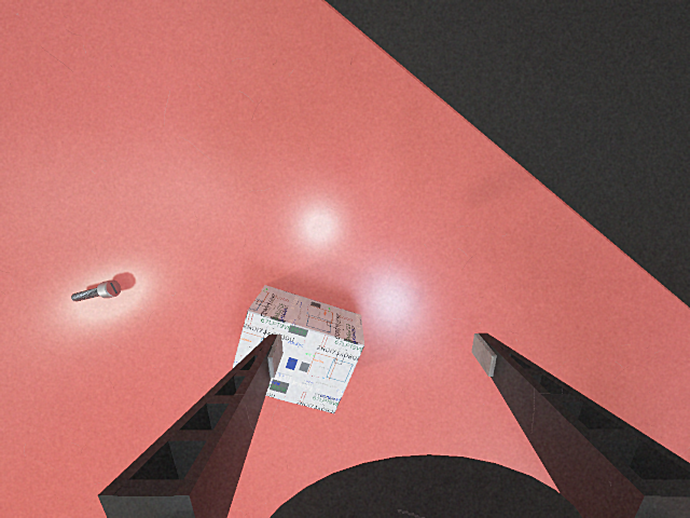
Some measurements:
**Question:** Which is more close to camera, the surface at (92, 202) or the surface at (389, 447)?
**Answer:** the surface at (92, 202)

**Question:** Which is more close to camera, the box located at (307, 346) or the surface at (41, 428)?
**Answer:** the box located at (307, 346)

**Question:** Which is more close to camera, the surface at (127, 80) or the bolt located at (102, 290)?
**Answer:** the surface at (127, 80)

